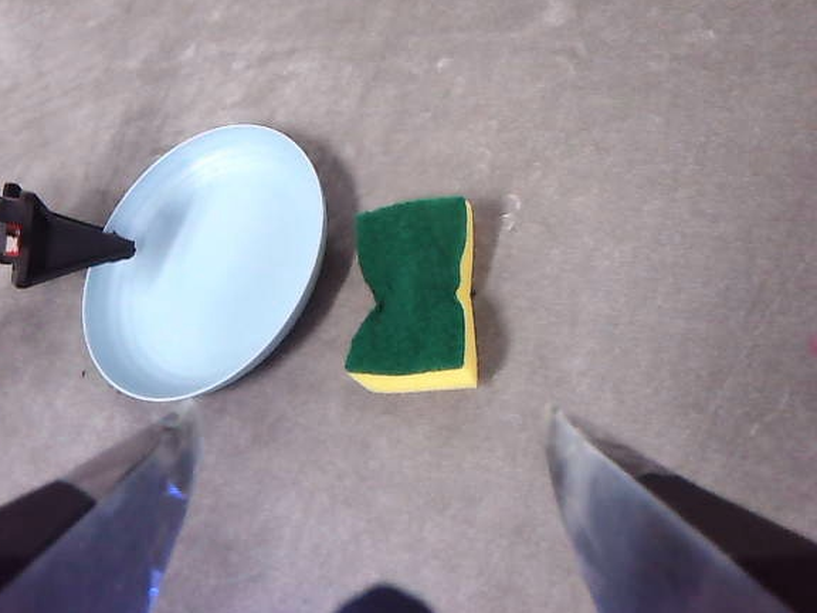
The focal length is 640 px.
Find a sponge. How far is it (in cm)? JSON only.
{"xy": [414, 342], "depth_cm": 32.4}
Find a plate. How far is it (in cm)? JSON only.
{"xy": [223, 216], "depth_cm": 46.0}
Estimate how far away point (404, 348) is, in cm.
32.5
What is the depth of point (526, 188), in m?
0.364
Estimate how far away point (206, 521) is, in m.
0.383
